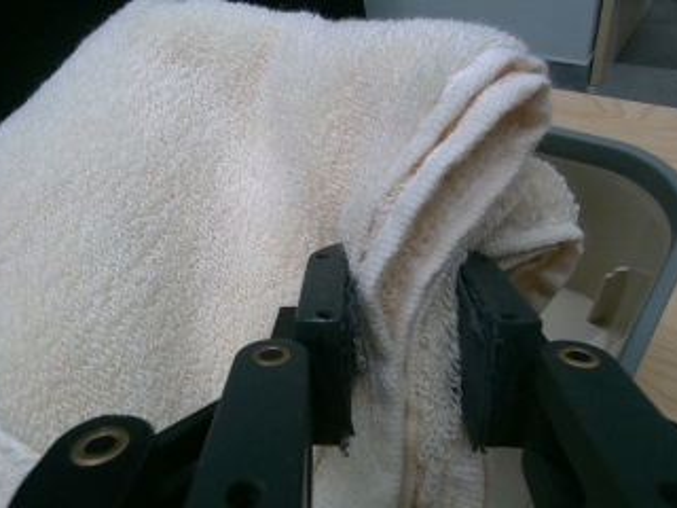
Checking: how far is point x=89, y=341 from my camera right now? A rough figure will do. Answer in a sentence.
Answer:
As far as I can tell, point x=89, y=341 is 11 centimeters from the camera.
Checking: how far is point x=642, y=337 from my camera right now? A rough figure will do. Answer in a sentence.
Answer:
As far as I can tell, point x=642, y=337 is 12 centimeters from the camera.
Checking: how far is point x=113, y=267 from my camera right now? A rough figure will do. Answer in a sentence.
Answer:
As far as I can tell, point x=113, y=267 is 11 centimeters from the camera.
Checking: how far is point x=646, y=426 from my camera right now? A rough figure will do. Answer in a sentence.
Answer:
As far as I can tell, point x=646, y=426 is 5 centimeters from the camera.
